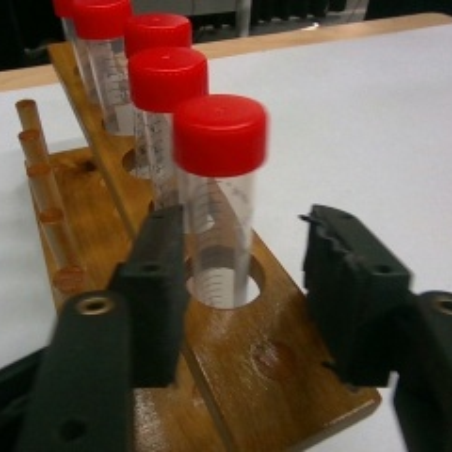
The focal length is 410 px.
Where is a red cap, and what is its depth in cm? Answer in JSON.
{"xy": [219, 119], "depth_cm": 8.1}
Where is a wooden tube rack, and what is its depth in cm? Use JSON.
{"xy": [257, 398], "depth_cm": 8.9}
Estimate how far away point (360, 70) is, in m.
0.434
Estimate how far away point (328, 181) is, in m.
0.290
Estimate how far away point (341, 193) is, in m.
0.281
